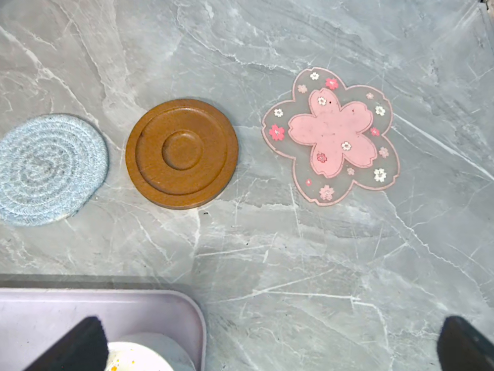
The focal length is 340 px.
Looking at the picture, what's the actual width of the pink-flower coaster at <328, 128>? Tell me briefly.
That'd be about 0.146 m.

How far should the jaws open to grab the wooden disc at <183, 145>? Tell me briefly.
Just about 0.109 m.

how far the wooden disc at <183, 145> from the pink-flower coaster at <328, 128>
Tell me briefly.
0.159 m or so.

